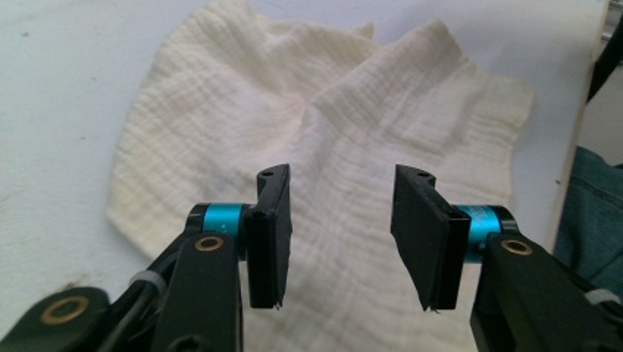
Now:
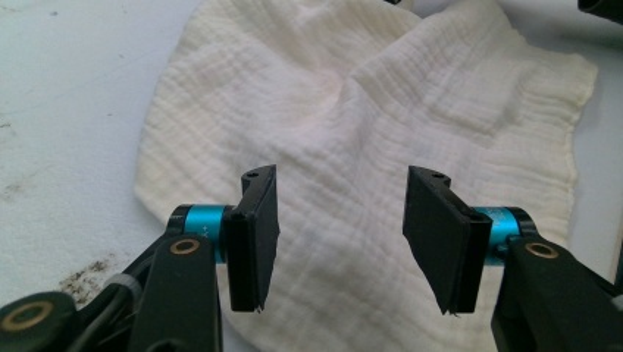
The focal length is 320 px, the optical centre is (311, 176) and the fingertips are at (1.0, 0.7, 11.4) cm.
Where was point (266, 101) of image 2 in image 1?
[233, 127]
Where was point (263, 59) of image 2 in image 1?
[231, 85]
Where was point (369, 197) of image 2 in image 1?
[327, 215]
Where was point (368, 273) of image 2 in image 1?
[322, 287]
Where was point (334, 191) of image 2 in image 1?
[293, 212]
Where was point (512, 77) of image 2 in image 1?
[460, 100]
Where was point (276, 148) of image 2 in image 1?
[241, 173]
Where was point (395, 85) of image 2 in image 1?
[354, 110]
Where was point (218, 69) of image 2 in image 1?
[188, 95]
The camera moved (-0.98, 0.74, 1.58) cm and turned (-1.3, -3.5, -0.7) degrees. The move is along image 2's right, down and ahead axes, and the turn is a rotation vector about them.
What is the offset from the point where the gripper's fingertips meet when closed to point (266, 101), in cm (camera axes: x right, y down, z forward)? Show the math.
Match in image 1: (233, 127)
Lens distortion: small
With the camera's turn undone = (233, 127) rotated by (1.3, 3.5, 0.7) degrees = (254, 119)
Parallax in y = 119 - 101 = 18 px
Pixels from centre = 119 - 176 = -57 px
Depth = (focal length * move down - pixels from centre * move ahead) / parallax = (320 * 0.74 - (-57) * 1.58) / 18 = (236.8 - (-90.06)) / 18 = 326.86 / 18 = 18.2 cm
Right of the camera = (x - centre x) * depth / focal length = (266 - 311) * 18.2 / 320 = -2.6 cm
Down from the camera = (y - centre y) * depth / focal length = (101 - 176) * 18.2 / 320 = -4.3 cm
From the fingertips = (right, down, depth) - fingertips = (-2.6, -4.3, 18.2) - (1.0, 0.7, 11.4) = (-3.6, -5.0, 6.8) cm
If I closed now, would that point be between the fingertips? no
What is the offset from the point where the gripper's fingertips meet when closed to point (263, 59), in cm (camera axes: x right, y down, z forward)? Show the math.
Match in image 1: (231, 85)
Lens distortion: small
With the camera's turn undone = (231, 85) rotated by (1.3, 3.5, 0.7) degrees = (252, 78)
Parallax in y = 78 - 59 = 19 px
Pixels from centre = 78 - 176 = -98 px
Depth = (focal length * move down - pixels from centre * move ahead) / parallax = (320 * 0.74 - (-98) * 1.58) / 19 = (236.8 - (-154.84)) / 19 = 391.64 / 19 = 20.6 cm
Right of the camera = (x - centre x) * depth / focal length = (263 - 311) * 20.6 / 320 = -3.1 cm
Down from the camera = (y - centre y) * depth / focal length = (59 - 176) * 20.6 / 320 = -7.5 cm
From the fingertips = (right, down, depth) - fingertips = (-3.1, -7.5, 20.6) - (1.0, 0.7, 11.4) = (-4.1, -8.2, 9.2) cm
If I closed now, would that point be between the fingertips? no
